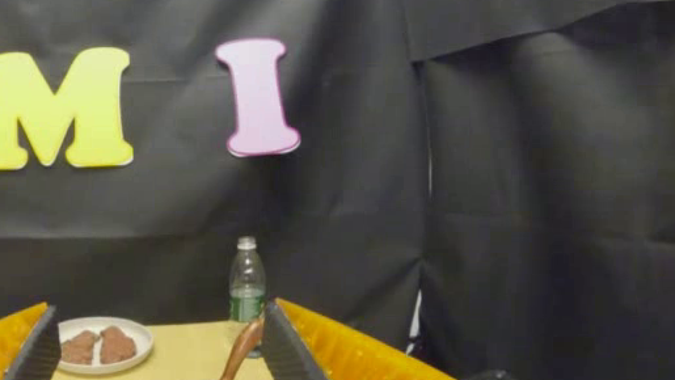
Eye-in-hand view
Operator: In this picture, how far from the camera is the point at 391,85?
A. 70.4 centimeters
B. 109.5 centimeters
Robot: B.
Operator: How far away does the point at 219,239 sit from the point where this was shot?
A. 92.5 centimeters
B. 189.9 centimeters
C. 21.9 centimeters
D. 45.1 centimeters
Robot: A.
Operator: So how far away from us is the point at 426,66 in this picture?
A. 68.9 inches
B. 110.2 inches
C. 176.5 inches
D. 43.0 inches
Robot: D.
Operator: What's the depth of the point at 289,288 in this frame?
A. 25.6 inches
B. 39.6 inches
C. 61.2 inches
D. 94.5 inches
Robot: B.
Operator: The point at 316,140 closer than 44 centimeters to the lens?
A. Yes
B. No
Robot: B.
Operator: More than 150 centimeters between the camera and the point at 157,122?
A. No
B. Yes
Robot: A.
